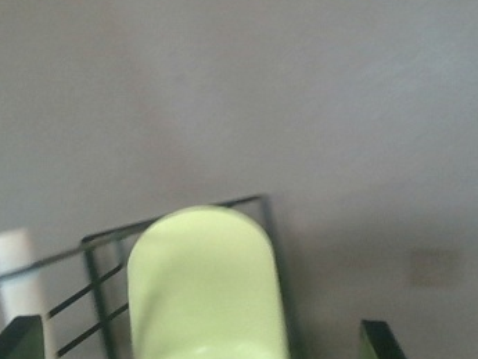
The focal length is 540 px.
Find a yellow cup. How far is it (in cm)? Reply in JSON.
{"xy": [208, 326], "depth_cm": 17.7}
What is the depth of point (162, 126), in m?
0.365
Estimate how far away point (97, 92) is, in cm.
37.7
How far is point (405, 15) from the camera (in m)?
0.331
